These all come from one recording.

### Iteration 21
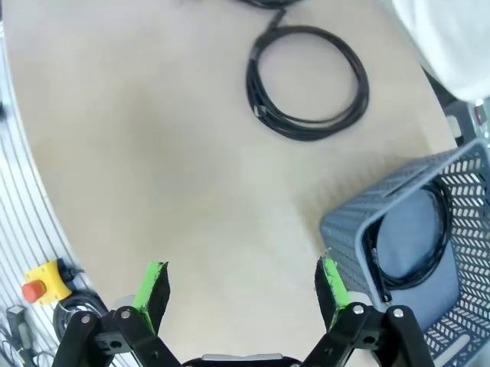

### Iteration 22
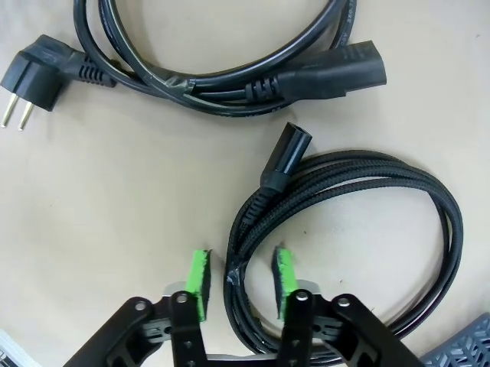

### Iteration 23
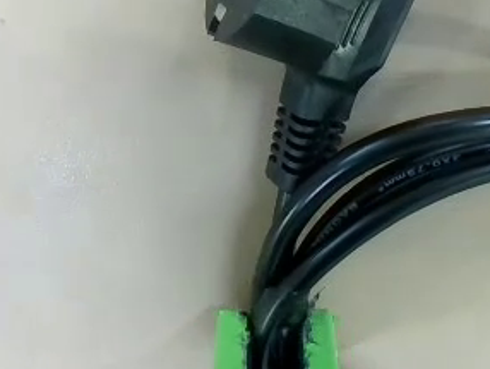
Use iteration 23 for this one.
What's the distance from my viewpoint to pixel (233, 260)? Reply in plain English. 0.162 meters or so.
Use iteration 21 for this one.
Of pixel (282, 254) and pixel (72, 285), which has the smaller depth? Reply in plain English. It's pixel (282, 254).
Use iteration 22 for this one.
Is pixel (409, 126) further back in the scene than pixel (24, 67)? yes
